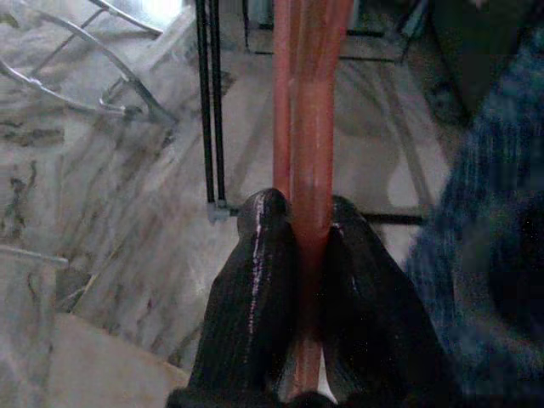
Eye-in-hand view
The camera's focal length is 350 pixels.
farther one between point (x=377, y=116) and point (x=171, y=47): point (x=377, y=116)
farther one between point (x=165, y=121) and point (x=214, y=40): point (x=165, y=121)
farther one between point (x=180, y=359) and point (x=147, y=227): point (x=147, y=227)
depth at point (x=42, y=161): 920 mm
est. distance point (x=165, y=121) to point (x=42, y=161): 349 mm
